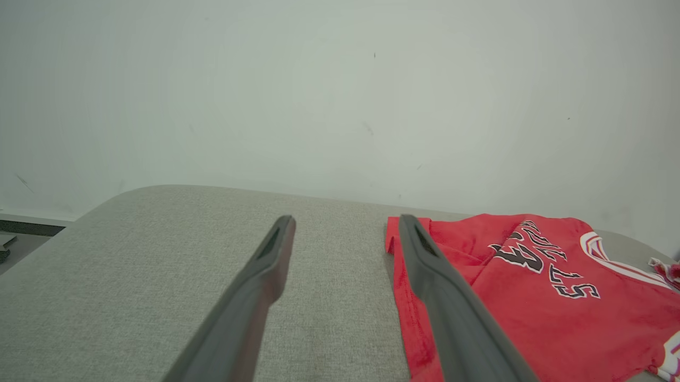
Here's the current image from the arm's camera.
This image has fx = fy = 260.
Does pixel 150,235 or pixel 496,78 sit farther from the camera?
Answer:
Pixel 496,78.
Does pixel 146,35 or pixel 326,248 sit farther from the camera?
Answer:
Pixel 146,35.
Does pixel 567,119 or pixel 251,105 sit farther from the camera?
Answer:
Pixel 567,119.
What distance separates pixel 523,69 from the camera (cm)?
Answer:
62.3 cm.
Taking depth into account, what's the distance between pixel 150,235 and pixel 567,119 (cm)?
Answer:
95.1 cm.
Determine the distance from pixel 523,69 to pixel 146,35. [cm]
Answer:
84.8 cm.
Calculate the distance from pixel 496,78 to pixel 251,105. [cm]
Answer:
58.9 cm.
